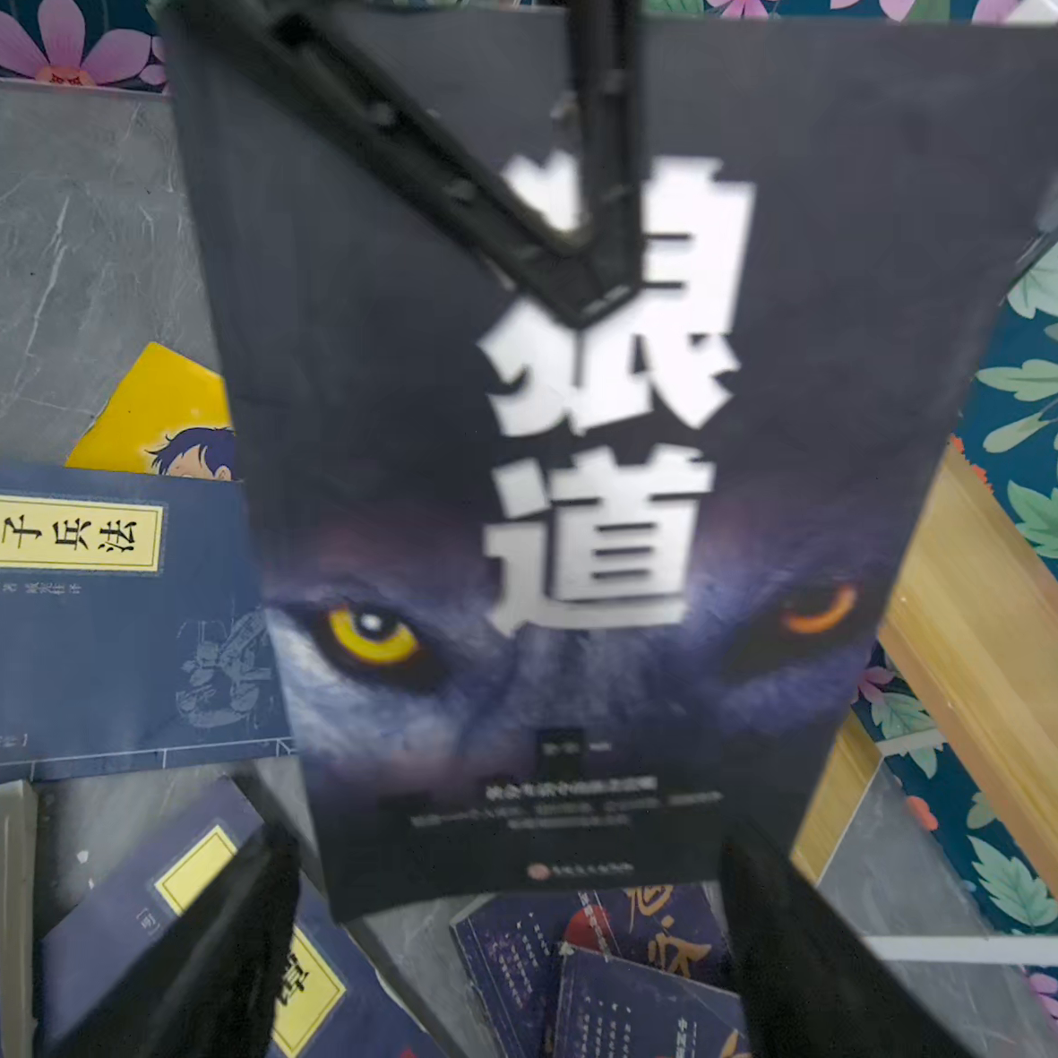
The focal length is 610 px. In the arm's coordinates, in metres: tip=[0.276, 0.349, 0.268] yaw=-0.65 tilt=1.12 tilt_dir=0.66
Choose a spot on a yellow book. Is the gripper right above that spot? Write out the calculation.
Yellow book: at (161, 428)
Spot straight below the gripper: (322, 885)
Error right in the image ≈ -0.093 m
Error up in the image ≈ 0.211 m
Image right, in the arm's axes = (cos(yaw), sin(yaw)) = (cos(-0.65), sin(-0.65)) = (0.796, -0.605)
Image up, in the arm's axes = (-sin(yaw), cos(yaw)) = (0.605, 0.796)
Move = error right × image right + error up × image up = -0.093 × (0.796, -0.605) + 0.211 × (0.605, 0.796) = (0.054, 0.224) m
Target = tip + move = (0.276, 0.349) + (0.054, 0.224) = (0.330, 0.573) m
Length of the move = √(0.054² + 0.224²) = 0.230 m
Lined up (within 0.02 m)? 0.230 ≥ 0.02, so no
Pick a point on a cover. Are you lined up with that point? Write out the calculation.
Cover: at (54, 645)
Spot straight below the gripper: (322, 885)
Error right in the image ≈ -0.105 m
Error up in the image ≈ 0.091 m
Image right, in the arm's axes = (cos(yaw), sin(yaw)) = (cos(-0.65), sin(-0.65)) = (0.796, -0.605)
Image up, in the arm's axes = (-sin(yaw), cos(yaw)) = (0.605, 0.796)
Move = error right × image right + error up × image up = -0.105 × (0.796, -0.605) + 0.091 × (0.605, 0.796) = (-0.029, 0.136) m
Target = tip + move = (0.276, 0.349) + (-0.029, 0.136) = (0.247, 0.485) m
Length of the move = √((-0.029)² + 0.136²) = 0.139 m
Lined up (within 0.02 m)? 0.139 ≥ 0.02, so no
